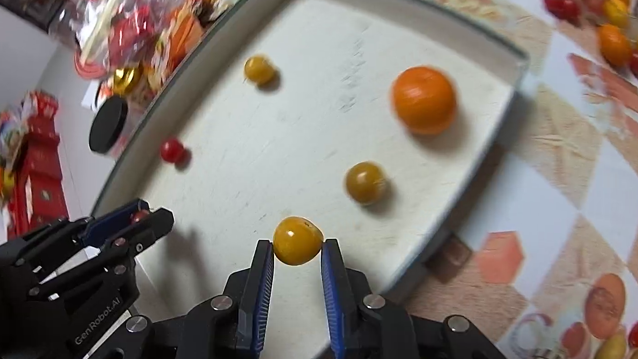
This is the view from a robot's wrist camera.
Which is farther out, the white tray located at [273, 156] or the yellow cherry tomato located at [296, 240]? the white tray
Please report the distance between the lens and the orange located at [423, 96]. 12.6 cm
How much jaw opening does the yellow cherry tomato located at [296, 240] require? 2.0 cm
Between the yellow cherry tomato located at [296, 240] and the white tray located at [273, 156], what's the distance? 8.1 cm
